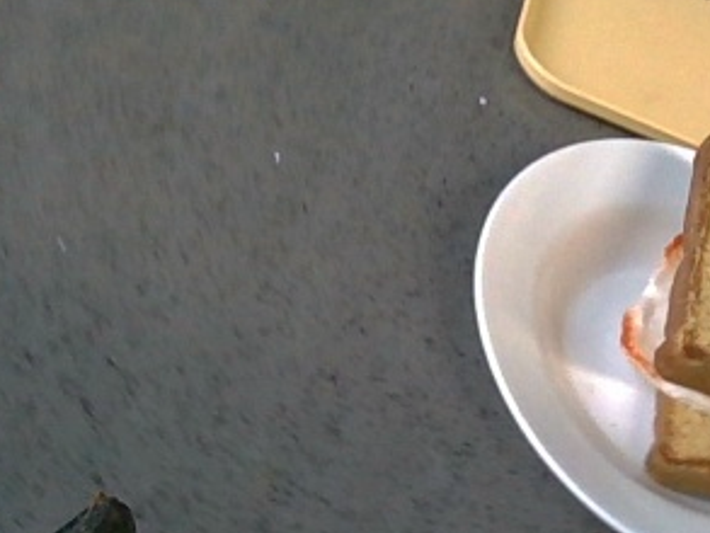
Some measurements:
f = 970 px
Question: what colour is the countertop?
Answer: It's dark grey with darker specks.

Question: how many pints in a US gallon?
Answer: 8 pints

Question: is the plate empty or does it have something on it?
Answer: It has something on it, what looks like a sandwich.

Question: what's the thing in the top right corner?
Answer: It looks like a tray with rounded corners and a raised rim, only partly in view.

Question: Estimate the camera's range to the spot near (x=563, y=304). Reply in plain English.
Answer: The spot near (x=563, y=304) sits about 37.8 cm away.

